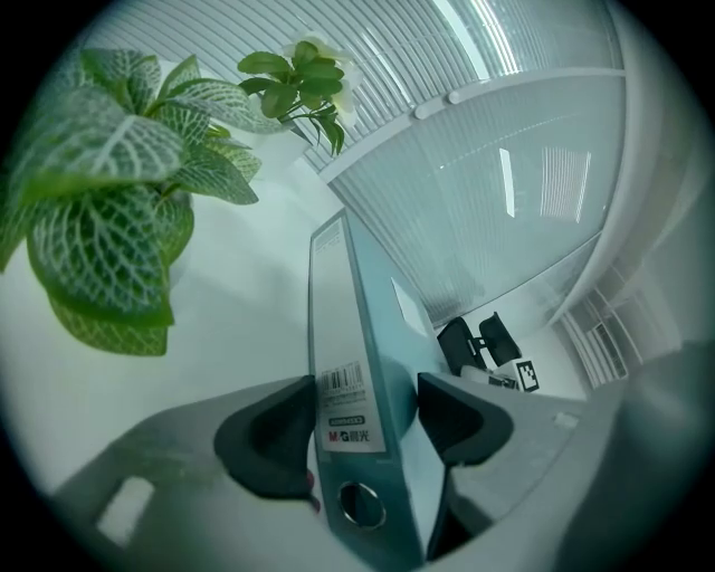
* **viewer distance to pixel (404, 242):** 55.4 centimetres
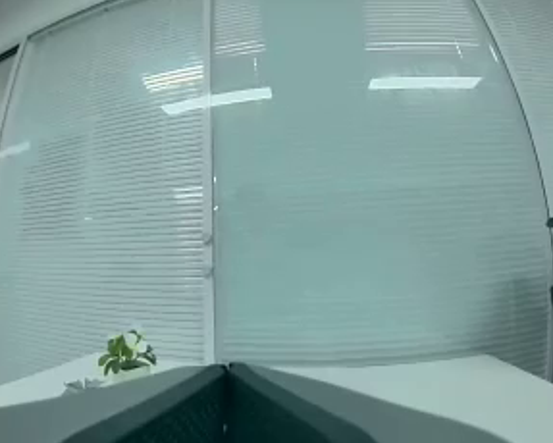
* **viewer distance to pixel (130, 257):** 83.5 centimetres
